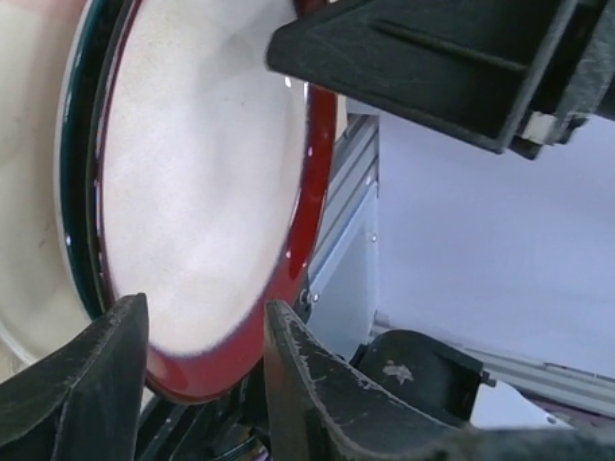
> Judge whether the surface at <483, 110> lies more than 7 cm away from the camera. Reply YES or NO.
YES
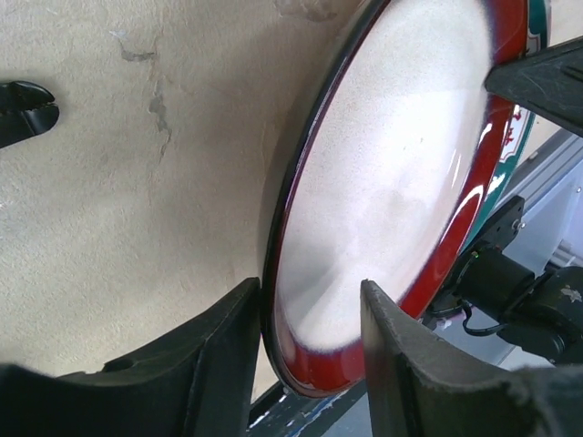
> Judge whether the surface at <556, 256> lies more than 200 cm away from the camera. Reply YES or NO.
NO
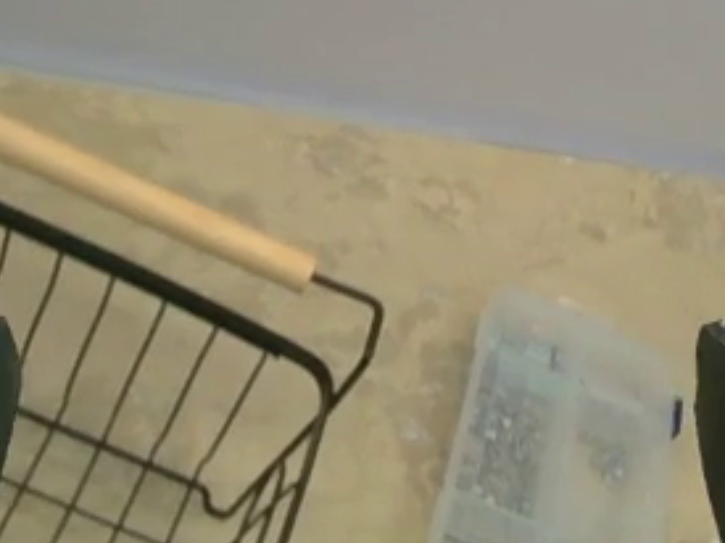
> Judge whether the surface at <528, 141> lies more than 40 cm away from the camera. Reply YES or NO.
YES
